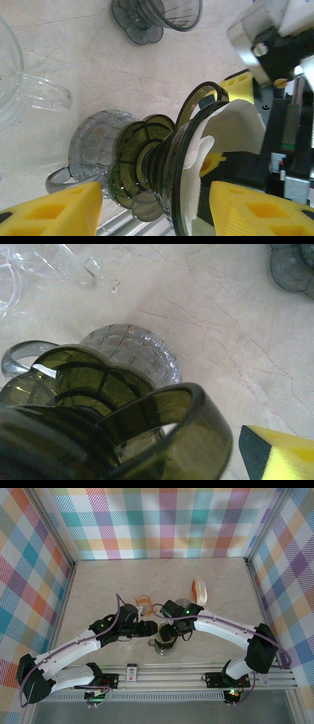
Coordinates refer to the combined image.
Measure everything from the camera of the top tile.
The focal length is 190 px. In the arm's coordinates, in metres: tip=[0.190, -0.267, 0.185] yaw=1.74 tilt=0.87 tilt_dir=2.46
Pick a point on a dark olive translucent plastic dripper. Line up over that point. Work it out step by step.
Dark olive translucent plastic dripper: at (147, 168)
Where the gripper would land: (57, 158)
Gap right in the image ≈ 0.035 m
Gap up in the image ≈ 0.001 m
Image right, in the arm's axes = (cos(yaw), sin(yaw)) = (cos(1.74), sin(1.74)) = (-0.168, 0.986)
Image up, in the arm's axes = (-sin(yaw), cos(yaw)) = (-0.986, -0.168)
Move = gap right × image right + gap up × image up = 0.035 × (-0.168, 0.986) + 0.001 × (-0.986, -0.168) = (-0.007, 0.034) m
Target = tip + move = (0.190, -0.267) + (-0.007, 0.034) = (0.183, -0.233) m
Length of the move = √((-0.007)² + 0.034²) = 0.035 m
Lined up before moving (within 0.02 m)? 0.035 ≥ 0.02, so no
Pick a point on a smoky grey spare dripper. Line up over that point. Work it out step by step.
Smoky grey spare dripper: at (157, 14)
Where the gripper would land: (57, 158)
Gap right in the image ≈ 0.075 m
Gap up in the image ≈ 0.160 m
Image right, in the arm's axes = (cos(yaw), sin(yaw)) = (cos(1.74), sin(1.74)) = (-0.168, 0.986)
Image up, in the arm's axes = (-sin(yaw), cos(yaw)) = (-0.986, -0.168)
Move = gap right × image right + gap up × image up = 0.075 × (-0.168, 0.986) + 0.160 × (-0.986, -0.168) = (-0.170, 0.047) m
Target = tip + move = (0.190, -0.267) + (-0.170, 0.047) = (0.020, -0.220) m
Length of the move = √((-0.170)² + 0.047²) = 0.176 m
Lined up before moving (within 0.02 m)? 0.176 ≥ 0.02, so no
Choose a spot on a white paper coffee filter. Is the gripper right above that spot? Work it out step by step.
White paper coffee filter: at (230, 129)
Where the gripper would land: (57, 158)
Gap right in the image ≈ 0.063 m
Gap up in the image ≈ 0.030 m
Image right, in the arm's axes = (cos(yaw), sin(yaw)) = (cos(1.74), sin(1.74)) = (-0.168, 0.986)
Image up, in the arm's axes = (-sin(yaw), cos(yaw)) = (-0.986, -0.168)
Move = gap right × image right + gap up × image up = 0.063 × (-0.168, 0.986) + 0.030 × (-0.986, -0.168) = (-0.040, 0.057) m
Target = tip + move = (0.190, -0.267) + (-0.040, 0.057) = (0.150, -0.210) m
Length of the move = √((-0.040)² + 0.057²) = 0.070 m
Lined up (within 0.02 m)? 0.070 ≥ 0.02, so no
